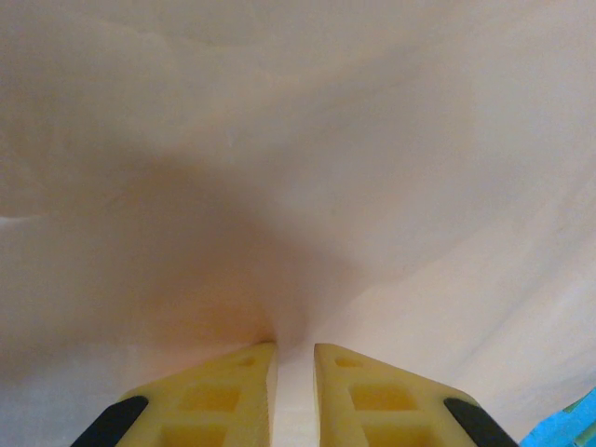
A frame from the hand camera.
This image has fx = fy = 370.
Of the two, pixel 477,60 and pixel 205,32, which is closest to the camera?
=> Pixel 205,32
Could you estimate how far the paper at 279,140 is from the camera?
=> 6.6 centimetres
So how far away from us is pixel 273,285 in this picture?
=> 8.5 centimetres
